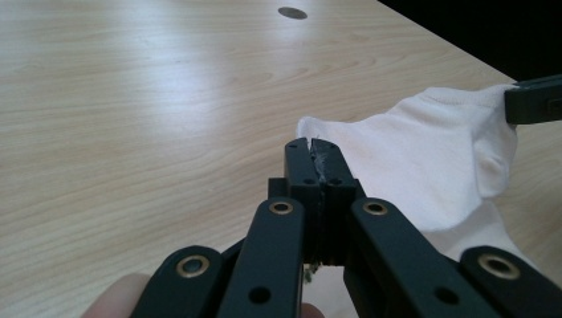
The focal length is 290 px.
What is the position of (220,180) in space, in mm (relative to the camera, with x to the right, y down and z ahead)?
(-44, 16, 209)

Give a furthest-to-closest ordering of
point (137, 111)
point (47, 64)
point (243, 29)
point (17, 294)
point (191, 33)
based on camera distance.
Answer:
point (243, 29) → point (191, 33) → point (47, 64) → point (137, 111) → point (17, 294)

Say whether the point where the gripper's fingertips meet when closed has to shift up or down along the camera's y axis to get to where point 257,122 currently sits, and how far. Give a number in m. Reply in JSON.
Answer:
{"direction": "up", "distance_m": 0.035}

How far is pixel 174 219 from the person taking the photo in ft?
0.596

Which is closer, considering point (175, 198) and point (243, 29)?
point (175, 198)

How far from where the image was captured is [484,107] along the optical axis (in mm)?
185

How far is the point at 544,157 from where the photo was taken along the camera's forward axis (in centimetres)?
31.2

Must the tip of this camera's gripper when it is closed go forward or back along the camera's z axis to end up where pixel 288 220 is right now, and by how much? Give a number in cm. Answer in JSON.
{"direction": "back", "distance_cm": 4.0}

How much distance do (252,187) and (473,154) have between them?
14.6 cm

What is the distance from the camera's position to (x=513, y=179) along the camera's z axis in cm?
27.4

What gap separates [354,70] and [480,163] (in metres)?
0.219

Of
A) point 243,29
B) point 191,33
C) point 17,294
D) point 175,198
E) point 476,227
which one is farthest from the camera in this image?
point 243,29

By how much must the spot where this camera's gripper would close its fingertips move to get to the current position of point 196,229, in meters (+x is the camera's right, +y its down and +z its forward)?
(-0.063, 0.042, 0.068)

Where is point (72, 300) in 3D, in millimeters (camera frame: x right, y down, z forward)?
(-104, 70, 141)

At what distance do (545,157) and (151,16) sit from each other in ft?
1.623

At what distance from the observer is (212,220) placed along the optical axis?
7.33 inches

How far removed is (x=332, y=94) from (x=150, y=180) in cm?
20.7

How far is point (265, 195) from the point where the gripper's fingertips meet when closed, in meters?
0.102

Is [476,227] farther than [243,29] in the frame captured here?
No

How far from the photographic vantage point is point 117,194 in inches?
7.33

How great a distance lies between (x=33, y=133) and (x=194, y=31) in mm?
222

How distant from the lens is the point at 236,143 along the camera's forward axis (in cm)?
23.8

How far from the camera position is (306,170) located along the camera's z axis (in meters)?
0.094

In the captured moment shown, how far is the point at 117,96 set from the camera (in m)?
0.252

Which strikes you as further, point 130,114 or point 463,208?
point 130,114

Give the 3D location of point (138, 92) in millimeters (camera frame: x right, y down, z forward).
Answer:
(-129, -61, 260)

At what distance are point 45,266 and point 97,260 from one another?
0.024 m
